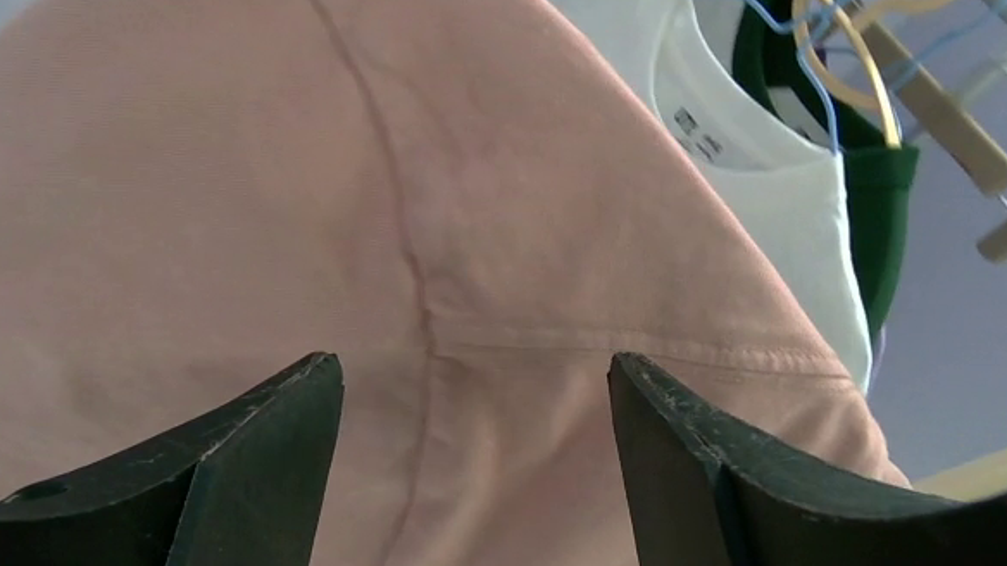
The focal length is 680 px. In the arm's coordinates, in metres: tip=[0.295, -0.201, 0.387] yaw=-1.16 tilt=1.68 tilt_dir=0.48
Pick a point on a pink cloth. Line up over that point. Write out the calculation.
Pink cloth: at (306, 126)
Spot straight below the gripper: (398, 446)
Offset right in the image ≈ -0.052 m
Offset up in the image ≈ 0.034 m
Image right, in the arm's axes = (cos(yaw), sin(yaw)) = (cos(-1.16), sin(-1.16)) = (0.399, -0.917)
Image up, in the arm's axes = (-sin(yaw), cos(yaw)) = (0.917, 0.399)
Move = offset right × image right + offset up × image up = -0.052 × (0.399, -0.917) + 0.034 × (0.917, 0.399) = (0.010, 0.061) m
Target = tip + move = (0.295, -0.201) + (0.010, 0.061) = (0.305, -0.140) m
Distance to move = √(0.010² + 0.061²) = 0.062 m
Lined up to begin with (within 0.02 m)? 0.062 ≥ 0.02, so no
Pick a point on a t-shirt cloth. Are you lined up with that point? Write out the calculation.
T-shirt cloth: at (780, 182)
Spot straight below the gripper: (398, 446)
Offset right in the image ≈ 0.227 m
Offset up in the image ≈ 0.260 m
Image right, in the arm's axes = (cos(yaw), sin(yaw)) = (cos(-1.16), sin(-1.16)) = (0.399, -0.917)
Image up, in the arm's axes = (-sin(yaw), cos(yaw)) = (0.917, 0.399)
Move = offset right × image right + offset up × image up = 0.227 × (0.399, -0.917) + 0.260 × (0.917, 0.399) = (0.329, -0.104) m
Target = tip + move = (0.295, -0.201) + (0.329, -0.104) = (0.624, -0.305) m
Distance to move = √(0.329² + (-0.104)²) = 0.345 m
Lined up (within 0.02 m)? 0.345 ≥ 0.02, so no
